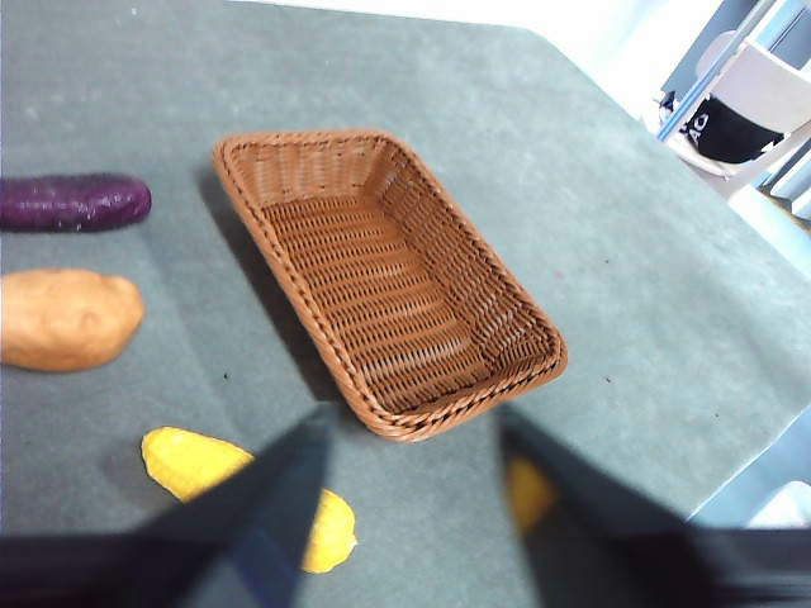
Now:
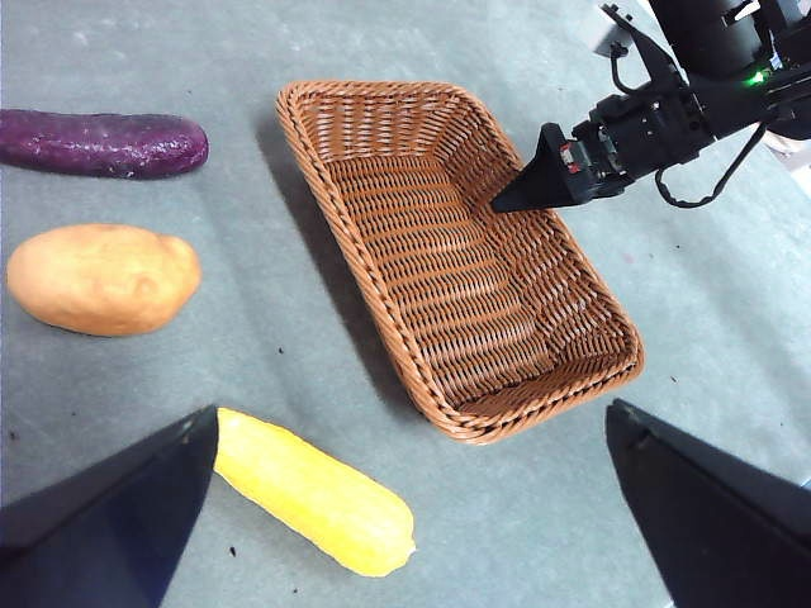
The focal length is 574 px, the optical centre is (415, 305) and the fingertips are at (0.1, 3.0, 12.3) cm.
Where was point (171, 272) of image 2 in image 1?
[114, 307]
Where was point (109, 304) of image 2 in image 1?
[56, 338]
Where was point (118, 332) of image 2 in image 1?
[68, 366]
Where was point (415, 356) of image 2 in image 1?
[347, 366]
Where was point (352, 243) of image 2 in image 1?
[285, 271]
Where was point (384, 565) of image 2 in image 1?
[326, 559]
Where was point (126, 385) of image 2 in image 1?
[77, 415]
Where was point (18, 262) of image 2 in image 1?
out of view
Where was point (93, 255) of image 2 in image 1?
[40, 294]
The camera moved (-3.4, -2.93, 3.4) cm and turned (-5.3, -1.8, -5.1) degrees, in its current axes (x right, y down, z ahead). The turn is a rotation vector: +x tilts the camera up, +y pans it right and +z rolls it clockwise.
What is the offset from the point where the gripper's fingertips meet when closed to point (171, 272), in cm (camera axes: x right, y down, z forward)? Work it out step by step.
Same point in image 1: (114, 307)
Lens distortion: small
Corrected for the turn = (114, 307) rotated by (5.3, 1.8, 5.1) degrees = (138, 228)
Disparity in y = 228 - 272 = -44 px
Pixels from centre = 228 - 305 = -77 px
Depth = (focal length · move down - pixels from centre · move ahead) / disparity = (574 · (-2.93) - (-77) · 3.4) / (-44) = (-1681.82 - (-261.8)) / (-44) = -1420.02 / (-44) = 32.3 cm
Right of the camera = (x - centre x) · depth / focal length = (171 - 415) · 32.3 / 574 = -13.7 cm
Down from the camera = (y - centre y) · depth / focal length = (272 - 305) · 32.3 / 574 = -1.9 cm
From the fingertips = (right, down, depth) - fingertips = (-13.7, -1.9, 32.3) - (0.1, 3.0, 12.3) = (-13.8, -4.9, 20.0) cm
Is that point where the fingertips would close? no
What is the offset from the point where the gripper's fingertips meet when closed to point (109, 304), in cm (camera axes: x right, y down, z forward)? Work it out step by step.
Same point in image 1: (56, 338)
Lens distortion: small
Corrected for the turn = (56, 338) rotated by (5.3, 1.8, 5.1) degrees = (81, 254)
Disparity in y = 254 - 304 = -50 px
Pixels from centre = 254 - 305 = -51 px
Depth = (focal length · move down - pixels from centre · move ahead) / disparity = (574 · (-2.93) - (-51) · 3.4) / (-50) = (-1681.82 - (-173.4)) / (-50) = -1508.42 / (-50) = 30.2 cm
Right of the camera ≈ -15.9 cm
Down from the camera ≈ 0.0 cm
From the fingertips = (right, down, depth) - fingertips = (-15.9, 0.0, 30.2) - (0.1, 3.0, 12.3) = (-16.0, -3.0, 17.9) cm
Is that point where the fingertips would close? no
